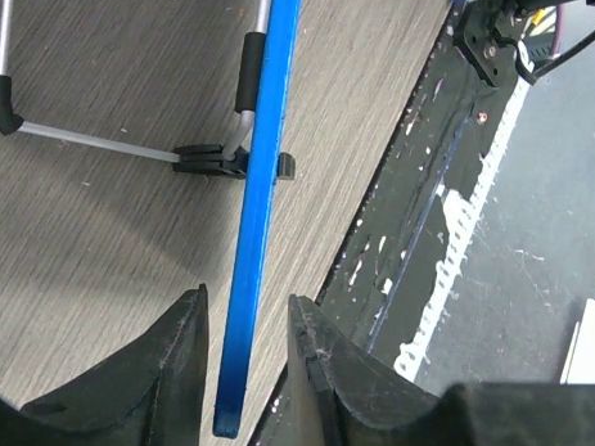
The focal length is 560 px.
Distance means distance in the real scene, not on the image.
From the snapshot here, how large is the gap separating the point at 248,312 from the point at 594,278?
670mm

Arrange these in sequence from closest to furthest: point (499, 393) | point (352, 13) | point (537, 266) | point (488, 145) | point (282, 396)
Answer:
1. point (499, 393)
2. point (282, 396)
3. point (352, 13)
4. point (488, 145)
5. point (537, 266)

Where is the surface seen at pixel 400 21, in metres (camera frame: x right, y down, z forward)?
(0.076, -0.151, 0.425)

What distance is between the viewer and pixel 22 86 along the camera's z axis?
251mm

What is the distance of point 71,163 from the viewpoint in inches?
10.57

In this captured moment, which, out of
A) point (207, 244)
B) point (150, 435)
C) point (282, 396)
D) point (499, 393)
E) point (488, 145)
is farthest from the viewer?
point (488, 145)

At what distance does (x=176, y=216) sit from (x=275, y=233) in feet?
0.239

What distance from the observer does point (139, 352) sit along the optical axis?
95 mm

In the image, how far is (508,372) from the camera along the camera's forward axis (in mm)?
554

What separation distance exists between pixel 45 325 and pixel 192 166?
112mm

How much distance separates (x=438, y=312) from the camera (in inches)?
18.65

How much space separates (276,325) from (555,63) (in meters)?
0.388

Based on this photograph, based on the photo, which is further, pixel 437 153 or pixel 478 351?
pixel 478 351

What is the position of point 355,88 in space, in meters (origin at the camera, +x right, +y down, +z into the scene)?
(0.040, -0.095, 0.398)

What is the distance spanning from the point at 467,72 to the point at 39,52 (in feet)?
1.154

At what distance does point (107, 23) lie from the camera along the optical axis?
0.277 m

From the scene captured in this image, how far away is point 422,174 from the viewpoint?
1.481ft

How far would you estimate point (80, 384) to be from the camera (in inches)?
3.15

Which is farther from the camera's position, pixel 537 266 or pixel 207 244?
pixel 537 266

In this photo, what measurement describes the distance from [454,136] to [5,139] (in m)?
0.352

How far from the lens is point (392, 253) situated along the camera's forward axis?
433mm

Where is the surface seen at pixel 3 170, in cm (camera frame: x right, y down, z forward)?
(-13.7, -2.4, 24.7)

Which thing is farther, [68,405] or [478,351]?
[478,351]
